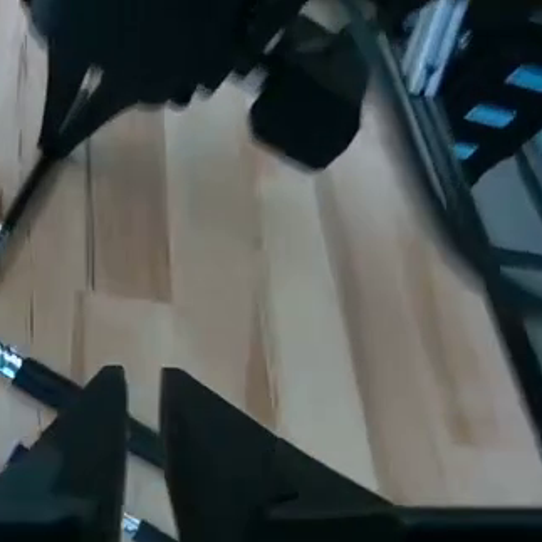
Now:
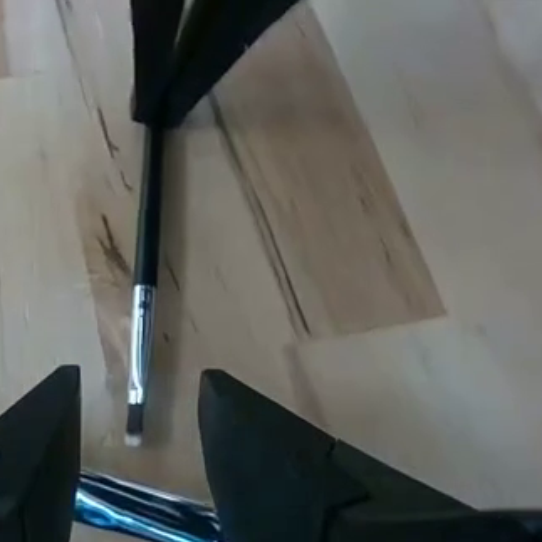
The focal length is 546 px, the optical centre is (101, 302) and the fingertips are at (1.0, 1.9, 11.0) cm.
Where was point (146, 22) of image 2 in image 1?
[55, 93]
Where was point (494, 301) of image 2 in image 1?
[199, 305]
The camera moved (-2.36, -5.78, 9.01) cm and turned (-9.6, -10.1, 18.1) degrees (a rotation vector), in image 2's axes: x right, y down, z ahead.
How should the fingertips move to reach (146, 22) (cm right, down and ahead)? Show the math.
In image 1: (55, 93)
Lens distortion: small
With the camera's turn undone = (55, 93) rotated by (9.6, 10.1, -18.1) degrees = (68, -4)
Disparity in x = 68 - 146 = -78 px
Pixels from centre = 68 - 101 = -33 px
Depth = (focal length * move right - pixels from centre * move ahead) / disparity = (546 * (-2.36) - (-33) * 9.01) / (-78) = (-1288.56 - (-297.33)) / (-78) = -991.23 / (-78) = 12.7 cm
Right of the camera = (x - centre x) * depth / focal length = (146 - 101) * 12.7 / 546 = 1.0 cm
Down from the camera = (y - centre y) * depth / focal length = (22 - 302) * 12.7 / 546 = -6.5 cm
Offset = (right, down, depth) - fingertips = (1.0, -6.5, 12.7) - (1.0, 1.9, 11.0) = (0.0, -8.4, 1.7) cm
If I closed now, would that point be between the fingertips? no
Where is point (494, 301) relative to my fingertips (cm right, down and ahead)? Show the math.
In image 1: (199, 305)
Lens distortion: small
With the camera's turn undone = (199, 305) rotated by (9.6, 10.1, -18.1) degrees = (285, 163)
Disparity in x = 285 - 494 = -209 px
Pixels from centre = 285 - 101 = 184 px
Depth = (focal length * move right - pixels from centre * move ahead) / disparity = (546 * (-2.36) - 184 * 9.01) / (-209) = (-1288.56 - 1657.84) / (-209) = -2946.4 / (-209) = 14.1 cm
Right of the camera ~ 10.3 cm
Down from the camera ~ 0.0 cm
Offset = (right, down, depth) - fingertips = (10.3, 0.0, 14.1) - (1.0, 1.9, 11.0) = (9.3, -1.9, 3.1) cm
If I closed now, would that point be between the fingertips? no
